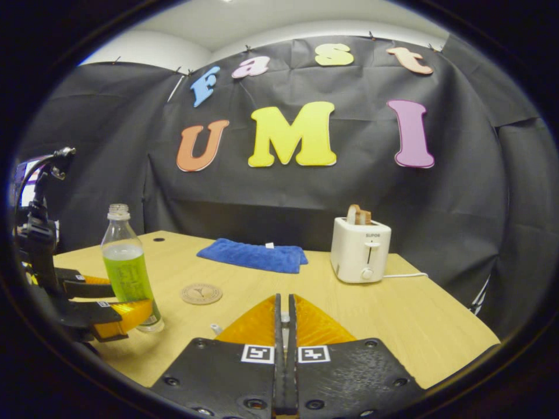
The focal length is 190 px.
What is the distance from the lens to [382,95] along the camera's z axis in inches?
22.88

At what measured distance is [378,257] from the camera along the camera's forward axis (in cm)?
41.0

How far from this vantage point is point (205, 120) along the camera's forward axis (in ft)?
3.139

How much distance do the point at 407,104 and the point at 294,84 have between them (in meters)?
0.524

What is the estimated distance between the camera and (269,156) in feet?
2.599

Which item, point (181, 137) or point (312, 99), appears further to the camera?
point (181, 137)

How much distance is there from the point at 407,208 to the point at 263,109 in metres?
0.794

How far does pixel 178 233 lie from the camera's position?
1.024 metres

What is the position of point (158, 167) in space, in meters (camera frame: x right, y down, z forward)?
(-0.823, -0.347, 1.098)

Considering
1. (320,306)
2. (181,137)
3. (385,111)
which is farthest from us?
(181,137)

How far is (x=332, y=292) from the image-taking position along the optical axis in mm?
388

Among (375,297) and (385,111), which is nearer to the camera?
(375,297)

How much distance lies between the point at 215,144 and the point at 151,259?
702mm

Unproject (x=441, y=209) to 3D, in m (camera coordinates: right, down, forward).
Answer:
(0.607, -0.020, 0.530)

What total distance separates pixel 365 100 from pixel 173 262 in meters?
0.984

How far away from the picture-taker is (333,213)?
0.696 meters

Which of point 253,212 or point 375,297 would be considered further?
point 253,212

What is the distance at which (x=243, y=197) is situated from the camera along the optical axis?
0.836 m

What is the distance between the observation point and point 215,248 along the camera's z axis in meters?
0.640

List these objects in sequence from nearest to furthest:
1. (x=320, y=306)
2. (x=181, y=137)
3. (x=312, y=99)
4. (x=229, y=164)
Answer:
1. (x=320, y=306)
2. (x=312, y=99)
3. (x=229, y=164)
4. (x=181, y=137)

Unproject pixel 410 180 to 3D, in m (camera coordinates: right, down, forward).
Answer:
(0.472, -0.135, 0.575)

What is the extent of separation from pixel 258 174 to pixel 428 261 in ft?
2.687

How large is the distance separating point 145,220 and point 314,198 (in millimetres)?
1200
